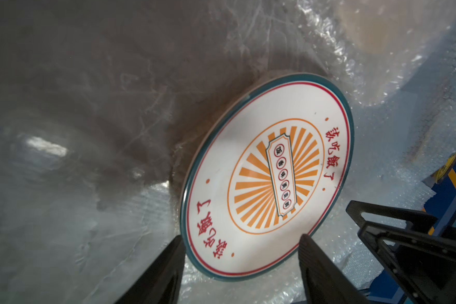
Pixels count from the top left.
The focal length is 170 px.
1. What horizontal-and-vertical displacement aligns the gripper with the bubble wrap sheet at [125, 71]?
(A) left 59mm / down 80mm (B) right 59mm / down 80mm (C) right 59mm / up 80mm (D) left 59mm / up 80mm
D
2. What's the sideways correction so the jaws line up with the white orange-sunburst plate at [266, 175]?
(A) left 21mm (B) right 21mm
B
3. How far forward along the gripper's axis does the white orange-sunburst plate at [266, 175] sit relative to the gripper's fingertips?
(A) 293mm (B) 136mm (C) 635mm (D) 63mm
D
